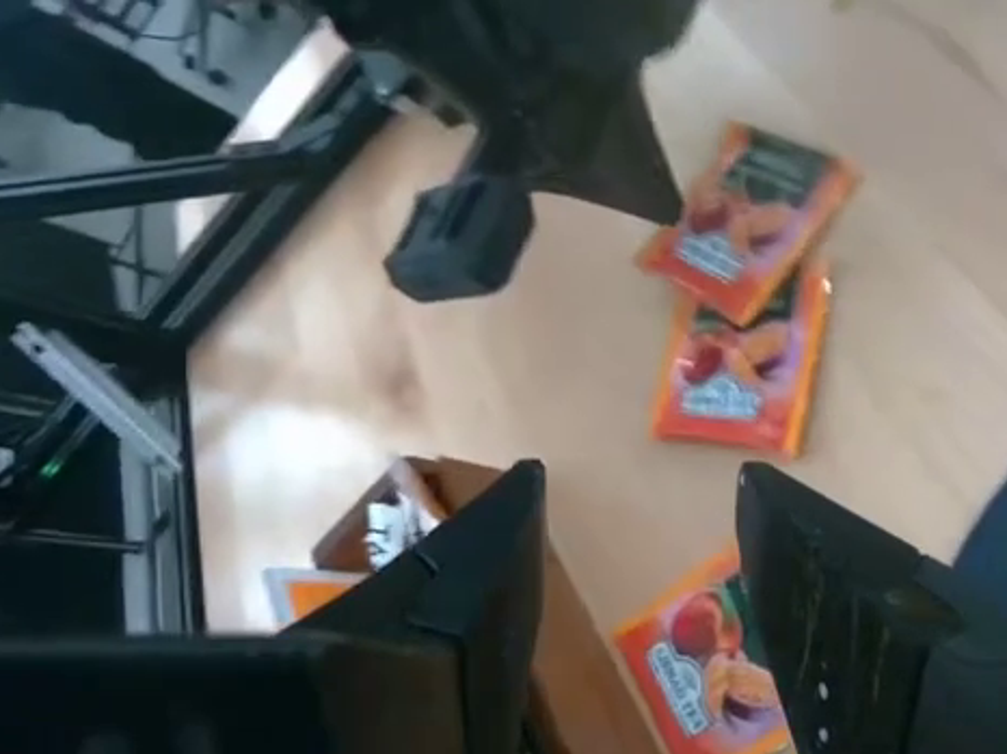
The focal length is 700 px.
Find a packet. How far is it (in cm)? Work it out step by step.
Pixel: (768, 197)
Edges: (696, 296), (800, 145)
Span in pixels = √((800 − 696)² + (296 − 145)²) = 183 px
Physical span ≈ 7.4 cm
Distance = focal length × physical span ÷ span in pixels = 700 × 7.4 ÷ 183 = 28.3 cm
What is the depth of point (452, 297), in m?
0.224
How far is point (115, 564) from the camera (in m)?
0.560
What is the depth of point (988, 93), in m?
0.245
